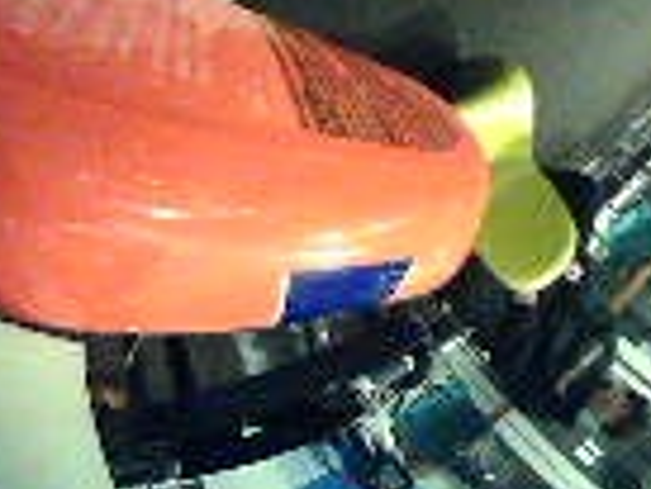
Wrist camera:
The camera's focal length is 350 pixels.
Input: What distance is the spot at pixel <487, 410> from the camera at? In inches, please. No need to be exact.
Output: Estimated at 94 inches.
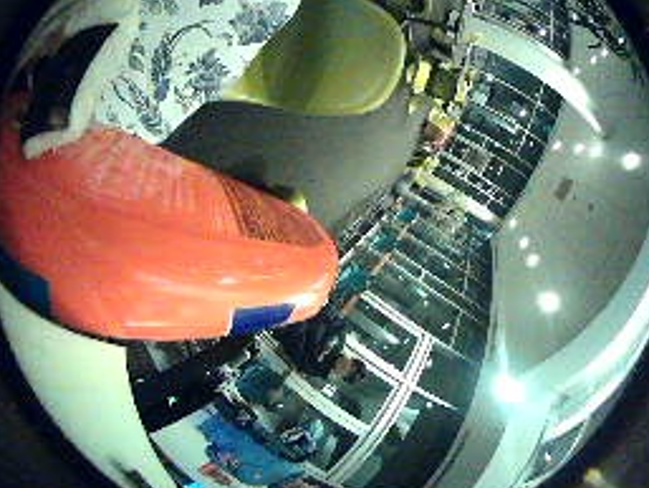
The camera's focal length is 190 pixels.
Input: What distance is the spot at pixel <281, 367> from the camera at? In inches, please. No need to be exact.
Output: Estimated at 91 inches.
